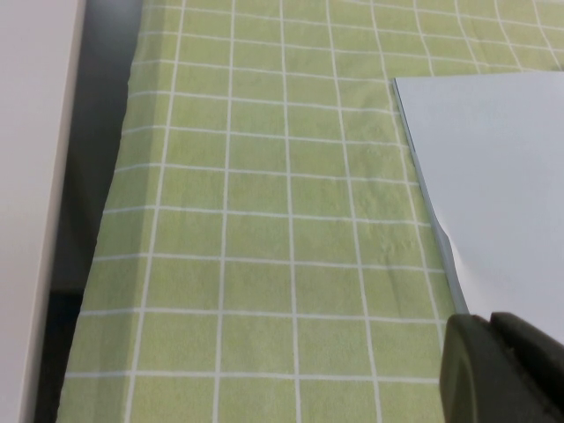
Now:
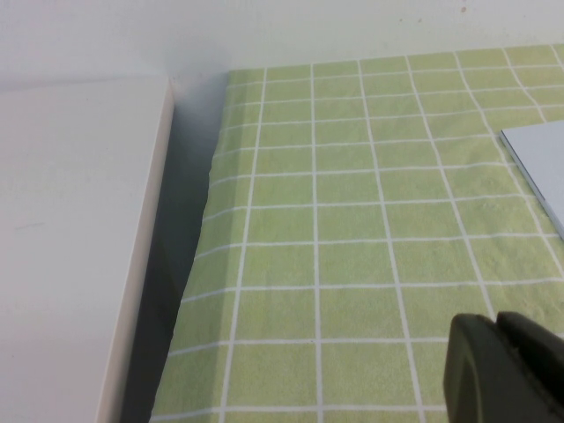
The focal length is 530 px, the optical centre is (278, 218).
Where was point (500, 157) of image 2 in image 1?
[388, 105]
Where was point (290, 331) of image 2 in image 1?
[200, 249]
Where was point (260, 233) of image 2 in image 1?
[177, 156]
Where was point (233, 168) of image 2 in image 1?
[153, 82]
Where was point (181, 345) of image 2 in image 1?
[105, 253]
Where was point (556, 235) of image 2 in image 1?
[417, 184]
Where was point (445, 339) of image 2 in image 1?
[320, 264]
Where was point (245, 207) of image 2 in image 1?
[164, 126]
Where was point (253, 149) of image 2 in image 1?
[172, 63]
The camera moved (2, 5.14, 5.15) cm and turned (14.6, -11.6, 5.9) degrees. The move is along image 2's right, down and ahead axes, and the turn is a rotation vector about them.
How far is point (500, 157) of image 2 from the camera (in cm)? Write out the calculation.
In image 1: (388, 105)
Lens distortion: small
Without the rotation = (388, 105) rotated by (-14.6, 11.6, -5.9) degrees = (497, 222)
Parallax in y = 222 - 157 = 65 px
Pixels from centre = 222 - 218 = 4 px
Depth = (focal length * move down - pixels from centre * move ahead) / parallax = (530 * 5.14 - 4 * 5.15) / 65 = (2724.2 - 20.6) / 65 = 2703.6 / 65 = 41.6 cm
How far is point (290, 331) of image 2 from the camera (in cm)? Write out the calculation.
In image 1: (200, 249)
Lens distortion: small
Without the rotation = (200, 249) rotated by (-14.6, 11.6, -5.9) degrees = (318, 392)
Parallax in y = 392 - 331 = 61 px
Pixels from centre = 392 - 218 = 174 px
Depth = (focal length * move down - pixels from centre * move ahead) / parallax = (530 * 5.14 - 174 * 5.15) / 61 = (2724.2 - 896.1) / 61 = 1828.1 / 61 = 30.0 cm
